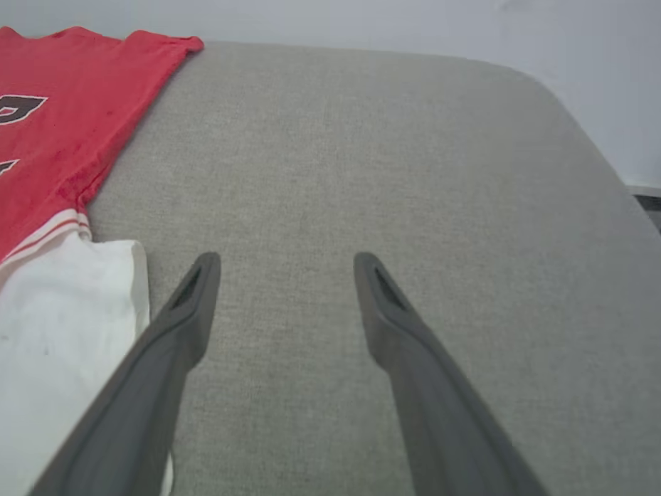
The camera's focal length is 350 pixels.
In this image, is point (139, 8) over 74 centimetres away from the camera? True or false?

False

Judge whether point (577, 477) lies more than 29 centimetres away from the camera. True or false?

False

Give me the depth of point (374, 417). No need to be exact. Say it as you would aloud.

Seventeen centimetres

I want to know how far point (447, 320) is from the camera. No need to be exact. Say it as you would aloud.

Twenty centimetres

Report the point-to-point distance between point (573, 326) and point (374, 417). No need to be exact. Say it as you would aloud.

Twelve centimetres

